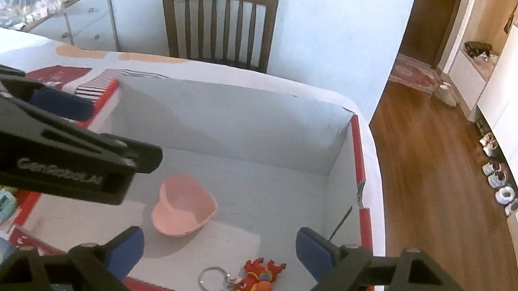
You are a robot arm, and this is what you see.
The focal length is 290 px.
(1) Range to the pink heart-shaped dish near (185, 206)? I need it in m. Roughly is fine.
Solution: I'd say 0.32 metres.
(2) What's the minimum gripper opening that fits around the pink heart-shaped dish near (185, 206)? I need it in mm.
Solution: Just about 70 millimetres.
